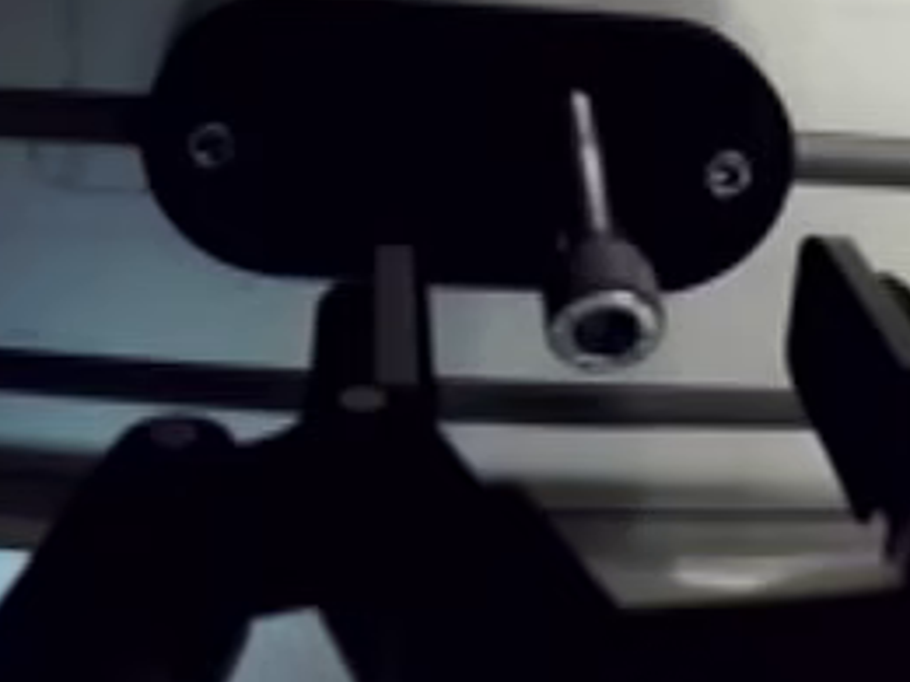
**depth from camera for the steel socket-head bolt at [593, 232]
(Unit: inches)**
Roughly 7.2in.

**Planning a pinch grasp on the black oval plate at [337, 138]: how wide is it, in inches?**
That'd be about 1.7in.

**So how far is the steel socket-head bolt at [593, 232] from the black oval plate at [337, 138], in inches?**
1.8in

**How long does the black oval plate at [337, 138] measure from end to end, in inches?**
It comes to about 4.1in.

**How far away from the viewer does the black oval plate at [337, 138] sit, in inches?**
Close to 8.1in.

